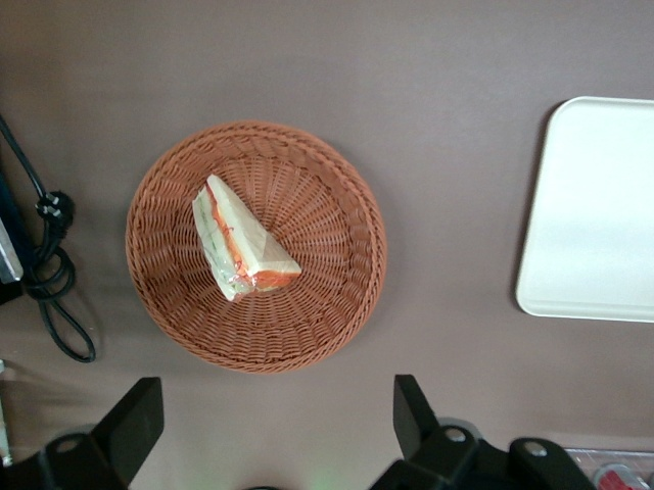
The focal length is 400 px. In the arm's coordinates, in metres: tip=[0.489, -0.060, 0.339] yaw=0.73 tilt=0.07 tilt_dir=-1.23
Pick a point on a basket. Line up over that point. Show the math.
Basket: at (338, 306)
Going straight down, the gripper lands at: (325, 233)
Error right in the picture ~ 0.016 m
Error up in the picture ~ -0.090 m
Picture right, in the arm's axes = (cos(yaw), sin(yaw)) = (cos(0.73), sin(0.73)) = (0.745, 0.667)
Picture up, in the arm's axes = (-sin(yaw), cos(yaw)) = (-0.667, 0.745)
Move = error right * picture right + error up * picture up = 0.016 * (0.745, 0.667) + (-0.090) * (-0.667, 0.745) = (0.072, -0.056) m
Target = tip + move = (0.489, -0.060) + (0.072, -0.056) = (0.561, -0.116) m
Length of the move = sqrt(0.072**2 + (-0.056)**2) = 0.091 m
Already lined up (within 0.02 m)? 0.091 >= 0.02, so no
